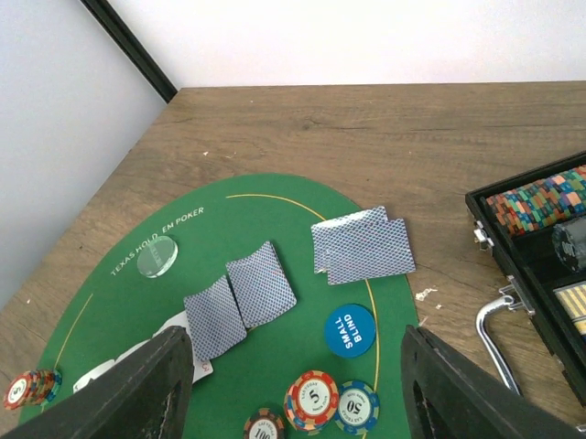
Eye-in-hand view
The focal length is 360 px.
Width across the blue small-blind disc, please.
1) 93 millimetres 2) 47 millimetres 3) 24 millimetres
Answer: 2
Measure the blue small-blind disc at (350, 330) to the metal handle at (485, 337), straight line.
1) 111 millimetres 2) 75 millimetres 3) 50 millimetres
Answer: 1
When you look at this photo, can you tell me which of the two, the blue small-blind disc or the metal handle, is positioned farther away from the camera that took it?
1) the blue small-blind disc 2) the metal handle
Answer: 1
